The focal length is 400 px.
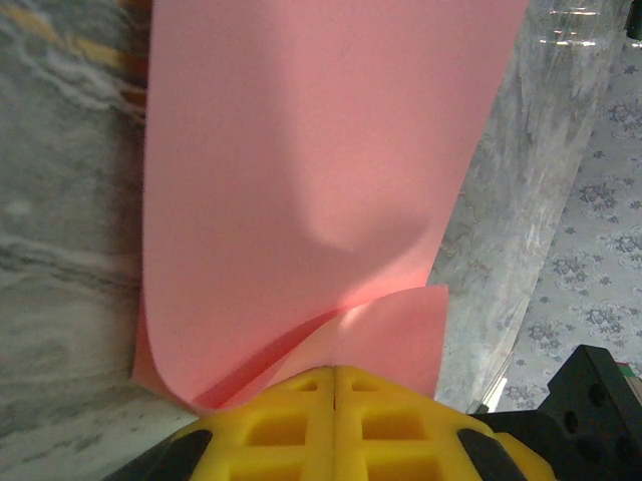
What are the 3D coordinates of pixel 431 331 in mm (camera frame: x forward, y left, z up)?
(130, -35, -30)

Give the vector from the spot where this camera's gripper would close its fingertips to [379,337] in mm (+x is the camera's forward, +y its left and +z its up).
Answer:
(18, -14, 8)

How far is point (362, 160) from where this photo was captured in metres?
0.08

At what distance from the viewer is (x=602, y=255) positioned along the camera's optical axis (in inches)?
22.45

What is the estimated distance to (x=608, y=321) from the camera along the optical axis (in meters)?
0.57

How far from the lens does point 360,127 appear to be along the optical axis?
0.08 m

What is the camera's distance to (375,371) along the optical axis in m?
0.11

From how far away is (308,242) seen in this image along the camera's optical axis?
0.07m

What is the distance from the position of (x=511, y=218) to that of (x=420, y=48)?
0.598ft

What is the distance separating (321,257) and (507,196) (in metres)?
0.16

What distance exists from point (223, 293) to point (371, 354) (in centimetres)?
6.0

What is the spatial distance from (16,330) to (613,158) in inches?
27.01

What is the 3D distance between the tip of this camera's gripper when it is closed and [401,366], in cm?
3.6

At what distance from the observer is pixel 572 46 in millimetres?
220

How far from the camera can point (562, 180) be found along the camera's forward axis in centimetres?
39.5

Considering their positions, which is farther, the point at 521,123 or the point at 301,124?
the point at 521,123

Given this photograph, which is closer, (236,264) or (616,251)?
(236,264)

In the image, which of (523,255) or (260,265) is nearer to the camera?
(260,265)

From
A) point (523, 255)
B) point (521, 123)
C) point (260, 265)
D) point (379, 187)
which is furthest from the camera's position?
point (523, 255)

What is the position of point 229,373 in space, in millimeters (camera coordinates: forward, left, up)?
(67, 17, -23)

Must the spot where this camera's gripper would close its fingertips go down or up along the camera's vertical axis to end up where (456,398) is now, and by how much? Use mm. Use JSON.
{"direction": "down", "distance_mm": 85}

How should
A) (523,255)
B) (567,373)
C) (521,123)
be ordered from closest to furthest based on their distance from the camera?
(567,373)
(521,123)
(523,255)

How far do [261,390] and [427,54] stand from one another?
3.14 inches

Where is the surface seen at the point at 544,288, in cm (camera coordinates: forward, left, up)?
(62.0, -34.6, -7.5)

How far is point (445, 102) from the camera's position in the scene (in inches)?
4.12

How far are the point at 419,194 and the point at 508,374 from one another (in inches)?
26.26

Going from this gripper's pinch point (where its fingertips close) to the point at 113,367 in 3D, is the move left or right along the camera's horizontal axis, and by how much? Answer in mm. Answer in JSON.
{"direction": "left", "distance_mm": 29}
